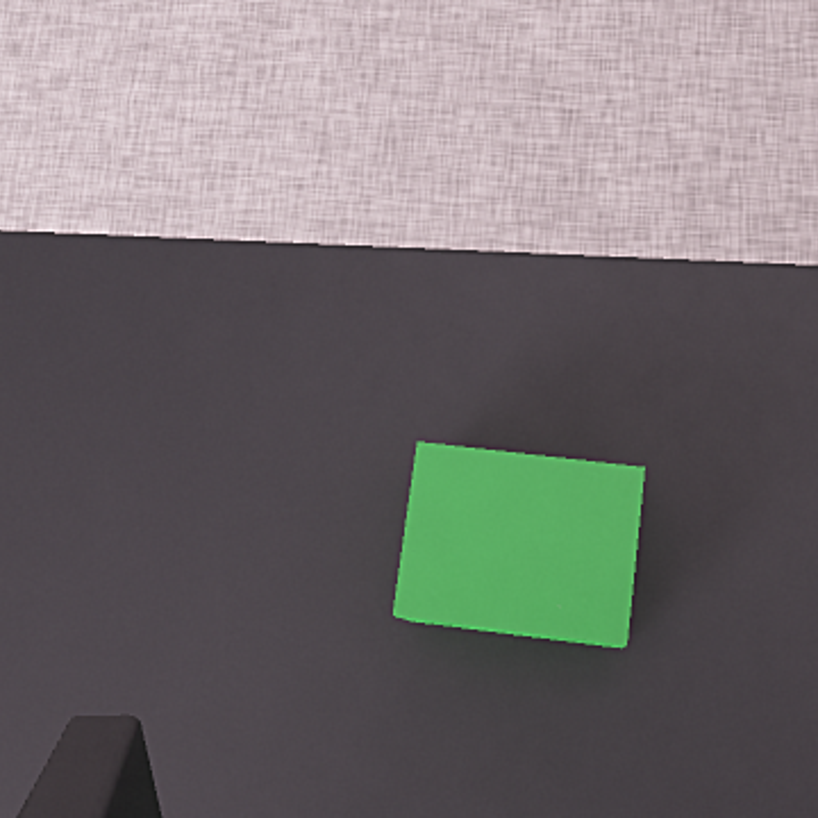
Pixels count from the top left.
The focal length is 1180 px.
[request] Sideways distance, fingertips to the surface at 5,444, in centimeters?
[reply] Left by 15.8 centimeters
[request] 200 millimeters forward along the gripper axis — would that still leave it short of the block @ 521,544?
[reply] No
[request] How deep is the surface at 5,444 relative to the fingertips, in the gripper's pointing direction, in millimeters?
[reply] Approx. 201 millimeters
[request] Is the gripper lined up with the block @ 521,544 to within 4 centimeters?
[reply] No
